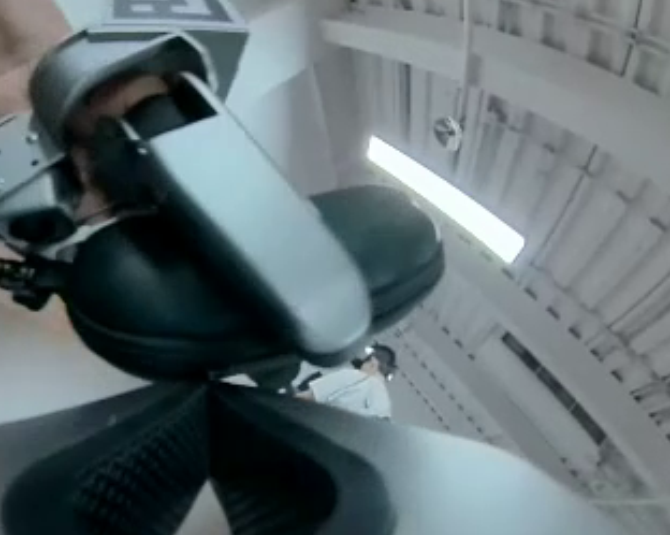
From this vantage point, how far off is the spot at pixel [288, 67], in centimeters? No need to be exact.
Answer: 215 centimeters.
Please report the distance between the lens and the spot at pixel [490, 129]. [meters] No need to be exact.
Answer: 2.16 meters.
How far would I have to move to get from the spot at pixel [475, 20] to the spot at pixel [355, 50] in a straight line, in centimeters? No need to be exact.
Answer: 122 centimeters.
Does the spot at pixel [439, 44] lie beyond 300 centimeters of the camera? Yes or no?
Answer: No.
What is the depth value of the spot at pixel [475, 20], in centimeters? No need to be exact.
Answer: 165 centimeters.
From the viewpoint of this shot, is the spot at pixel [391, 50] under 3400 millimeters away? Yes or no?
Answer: Yes.
